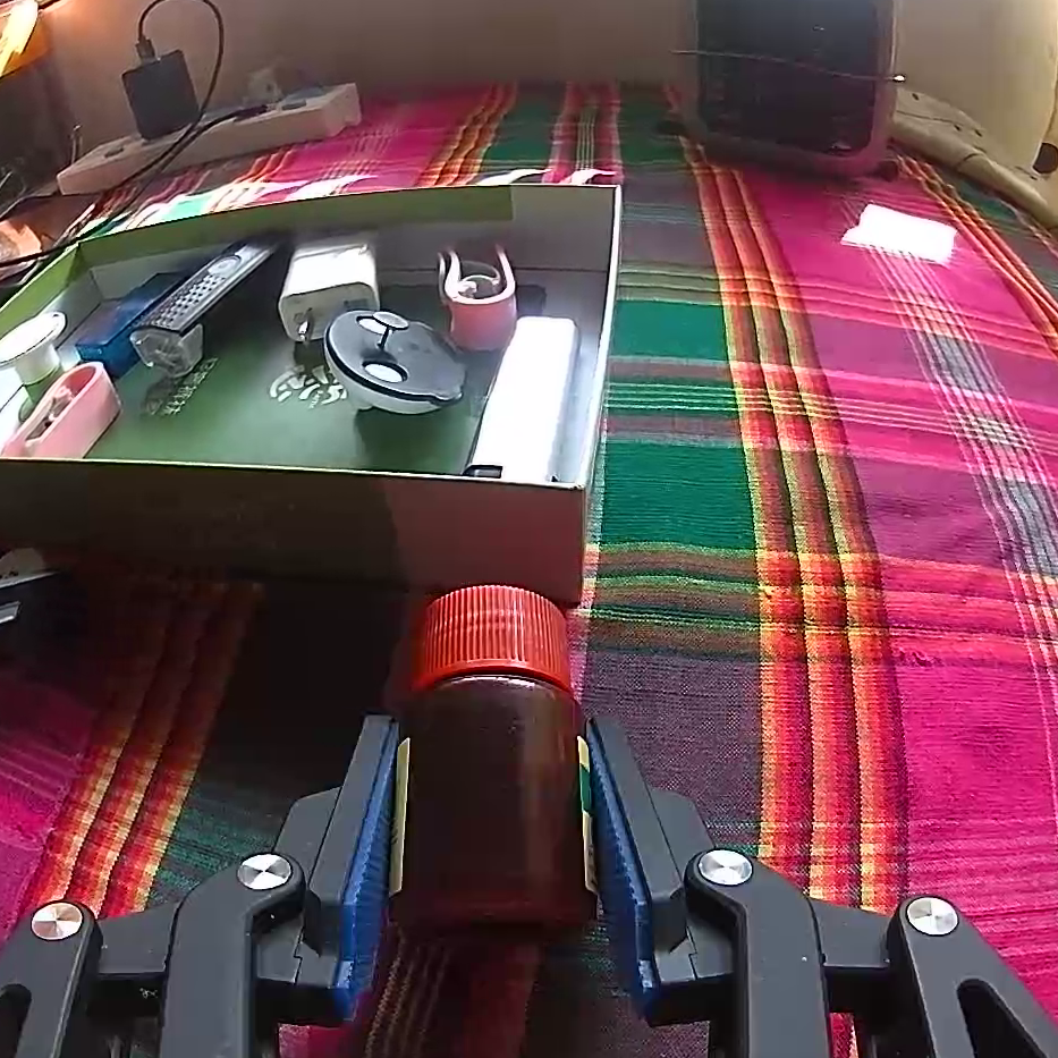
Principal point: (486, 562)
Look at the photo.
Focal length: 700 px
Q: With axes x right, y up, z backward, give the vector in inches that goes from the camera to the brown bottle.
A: (0.0, -1.5, -3.6)
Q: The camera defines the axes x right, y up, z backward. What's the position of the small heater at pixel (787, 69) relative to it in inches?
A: (6.1, 9.9, -10.4)
